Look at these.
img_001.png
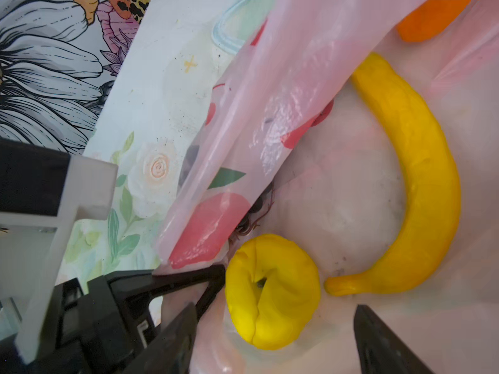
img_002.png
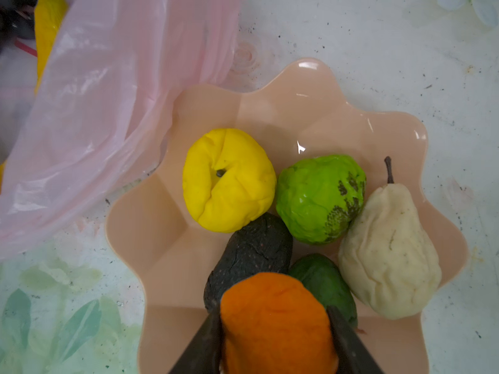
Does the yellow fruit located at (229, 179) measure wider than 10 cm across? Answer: No.
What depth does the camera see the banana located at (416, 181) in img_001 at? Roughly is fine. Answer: Approx. 13 cm.
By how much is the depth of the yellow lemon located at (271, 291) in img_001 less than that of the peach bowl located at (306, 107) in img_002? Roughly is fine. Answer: 4 cm.
